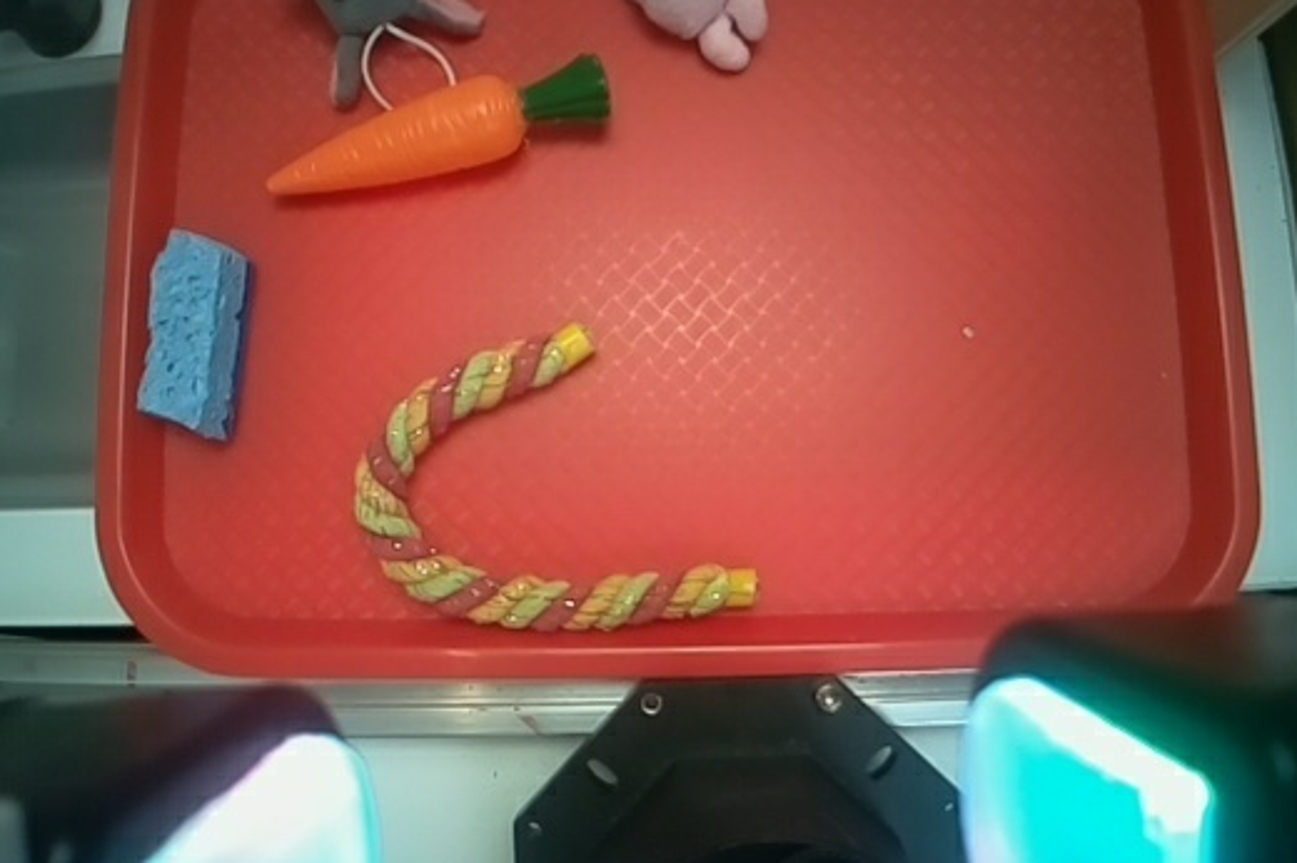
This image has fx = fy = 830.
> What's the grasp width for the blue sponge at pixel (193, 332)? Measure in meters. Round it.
0.03 meters
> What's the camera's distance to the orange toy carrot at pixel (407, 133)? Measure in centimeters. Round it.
29 centimeters
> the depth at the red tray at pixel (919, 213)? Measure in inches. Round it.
12 inches
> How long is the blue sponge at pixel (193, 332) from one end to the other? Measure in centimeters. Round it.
7 centimeters
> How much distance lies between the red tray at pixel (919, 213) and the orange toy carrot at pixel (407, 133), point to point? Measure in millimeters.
187 millimeters
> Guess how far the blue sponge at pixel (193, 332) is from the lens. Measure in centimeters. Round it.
28 centimeters
